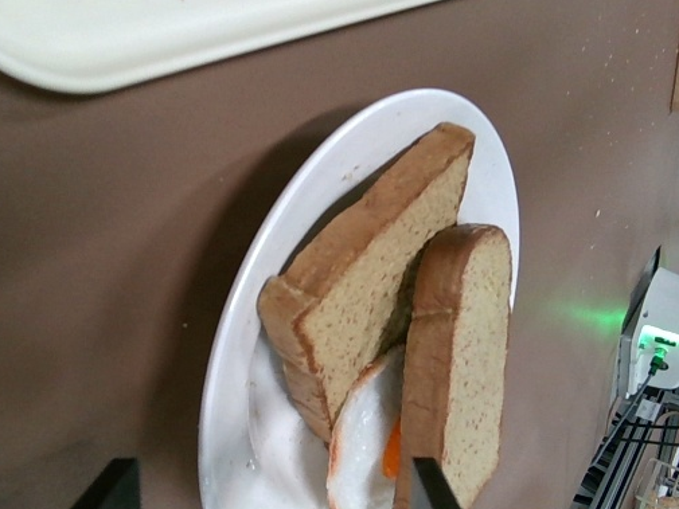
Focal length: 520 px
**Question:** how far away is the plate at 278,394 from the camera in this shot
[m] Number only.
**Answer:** 0.192

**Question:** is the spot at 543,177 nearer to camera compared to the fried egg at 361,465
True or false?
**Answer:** false

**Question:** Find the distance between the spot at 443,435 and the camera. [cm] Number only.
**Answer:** 20.6

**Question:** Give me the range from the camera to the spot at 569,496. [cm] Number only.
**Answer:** 72.1

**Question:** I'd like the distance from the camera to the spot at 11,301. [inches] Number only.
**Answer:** 5.0

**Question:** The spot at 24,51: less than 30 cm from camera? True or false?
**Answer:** true

